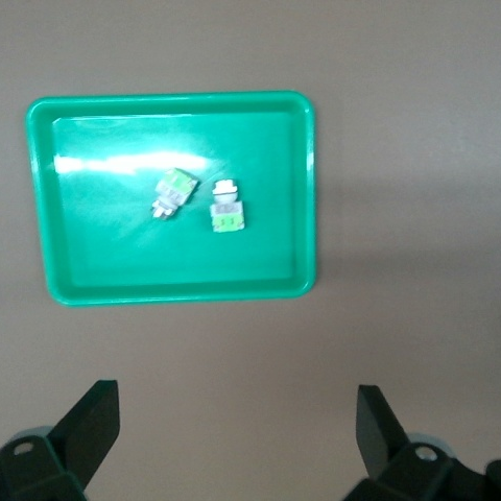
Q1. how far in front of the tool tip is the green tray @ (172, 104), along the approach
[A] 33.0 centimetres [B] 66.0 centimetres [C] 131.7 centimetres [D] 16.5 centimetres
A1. [A] 33.0 centimetres

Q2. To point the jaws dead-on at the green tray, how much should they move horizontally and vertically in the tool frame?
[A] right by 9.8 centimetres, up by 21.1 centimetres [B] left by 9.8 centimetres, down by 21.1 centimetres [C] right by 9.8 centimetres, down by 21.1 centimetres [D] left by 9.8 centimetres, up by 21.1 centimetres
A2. [D] left by 9.8 centimetres, up by 21.1 centimetres

